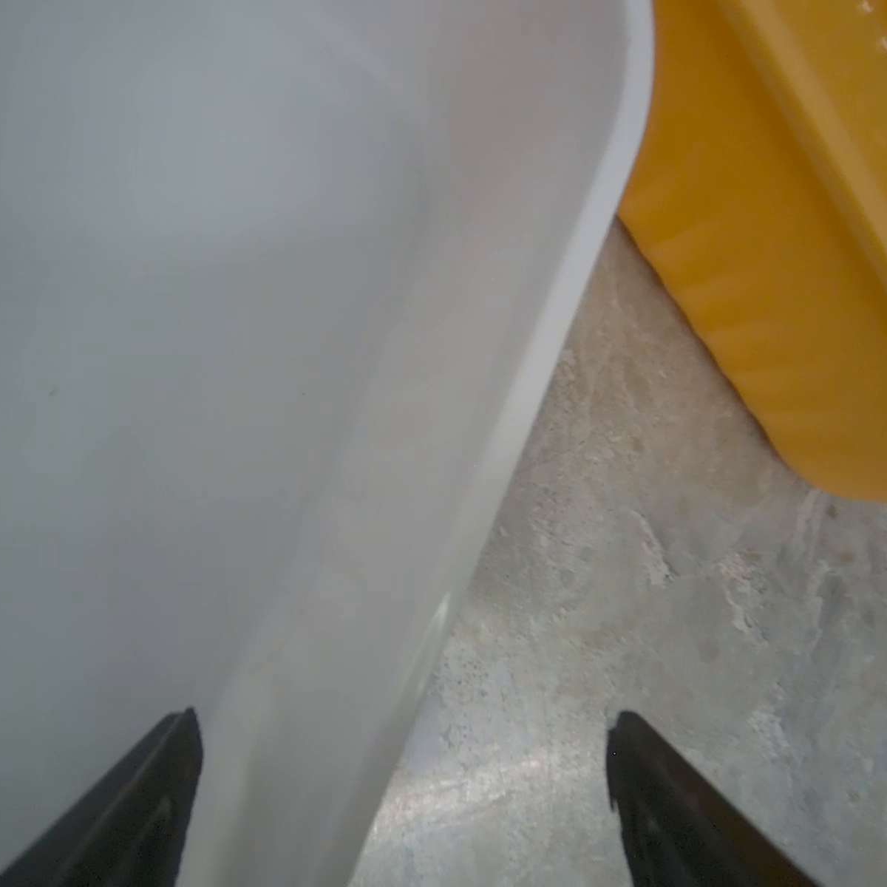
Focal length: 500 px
[request] alignment move for the white tub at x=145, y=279?
[reply] Left: 0.060 m, up: 0.070 m.
